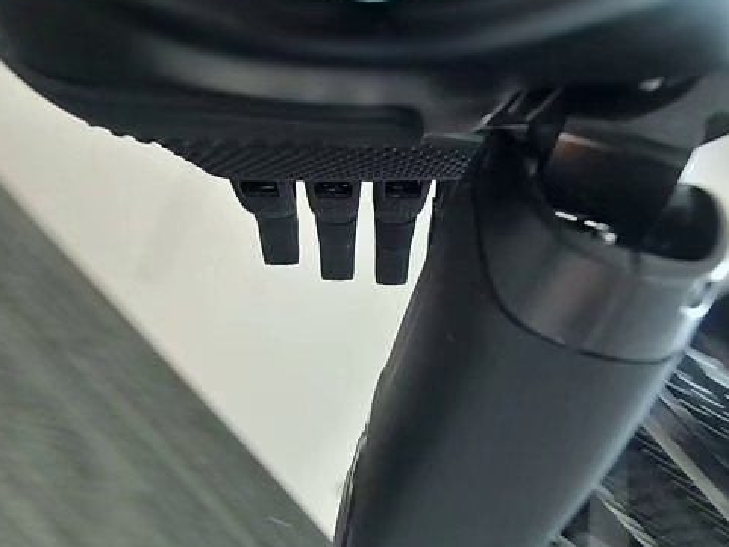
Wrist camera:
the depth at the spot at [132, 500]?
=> about 592 millimetres
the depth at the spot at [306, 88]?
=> about 50 millimetres
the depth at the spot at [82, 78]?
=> about 52 millimetres
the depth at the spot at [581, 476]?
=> about 72 millimetres
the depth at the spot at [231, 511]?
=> about 650 millimetres
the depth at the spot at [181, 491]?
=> about 629 millimetres
